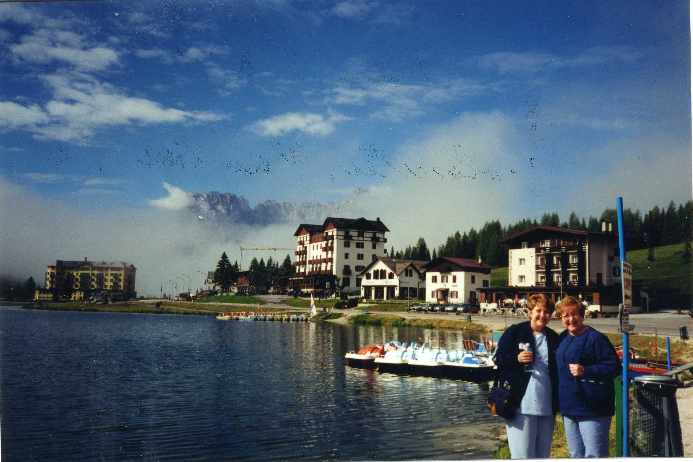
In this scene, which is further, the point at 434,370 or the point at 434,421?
the point at 434,370

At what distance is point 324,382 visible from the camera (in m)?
24.3

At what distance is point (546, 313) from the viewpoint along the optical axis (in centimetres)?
677

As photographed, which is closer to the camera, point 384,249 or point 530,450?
point 530,450

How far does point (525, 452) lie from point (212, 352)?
104ft

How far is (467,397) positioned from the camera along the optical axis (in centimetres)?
2094

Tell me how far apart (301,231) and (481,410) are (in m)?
53.5

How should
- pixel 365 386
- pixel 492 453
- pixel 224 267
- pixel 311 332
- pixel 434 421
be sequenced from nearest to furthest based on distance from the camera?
pixel 492 453, pixel 434 421, pixel 365 386, pixel 311 332, pixel 224 267

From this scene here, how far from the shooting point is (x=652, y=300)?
118 feet

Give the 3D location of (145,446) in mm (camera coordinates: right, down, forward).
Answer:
(-5501, 5887, 14227)

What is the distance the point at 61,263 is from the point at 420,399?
26.8m

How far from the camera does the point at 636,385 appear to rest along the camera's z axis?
786 centimetres

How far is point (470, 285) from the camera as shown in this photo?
58750 millimetres

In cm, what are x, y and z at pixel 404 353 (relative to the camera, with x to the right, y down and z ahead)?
(298, 631, 2681)

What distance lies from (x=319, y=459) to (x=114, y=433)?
6675 mm

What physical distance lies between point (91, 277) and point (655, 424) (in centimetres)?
4443

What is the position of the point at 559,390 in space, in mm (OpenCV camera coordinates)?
(2815, 2103, 6859)

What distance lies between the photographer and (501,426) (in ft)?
51.3

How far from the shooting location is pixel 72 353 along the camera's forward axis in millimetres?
34562

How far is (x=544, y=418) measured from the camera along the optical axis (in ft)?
22.5

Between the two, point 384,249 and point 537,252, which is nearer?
point 537,252

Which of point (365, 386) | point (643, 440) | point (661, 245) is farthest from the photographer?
point (661, 245)

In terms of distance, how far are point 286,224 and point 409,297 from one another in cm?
4651
